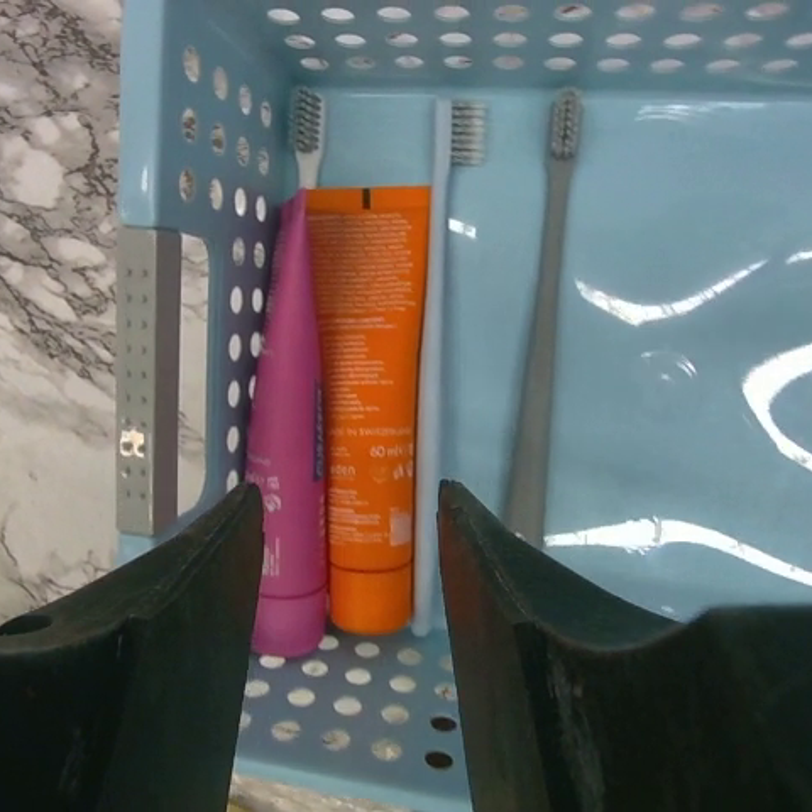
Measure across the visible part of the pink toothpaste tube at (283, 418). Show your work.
Actual size ≈ 14.1 cm
Edge pixels: (279, 233), (289, 659)
Apparent size = sqrt((289 - 279)^2 + (659 - 233)^2) = 426 px
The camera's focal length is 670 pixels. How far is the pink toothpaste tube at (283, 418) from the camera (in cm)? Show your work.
Depth = focal length * actual size / apparent size = 670 * 14.1 / 426 = 22.2 cm
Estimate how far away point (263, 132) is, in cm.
20.8
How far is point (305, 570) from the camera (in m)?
0.216
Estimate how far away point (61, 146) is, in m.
0.248
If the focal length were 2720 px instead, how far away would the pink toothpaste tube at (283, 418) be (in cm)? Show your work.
Depth = focal length * actual size / apparent size = 2720 * 14.1 / 426 = 90.0 cm
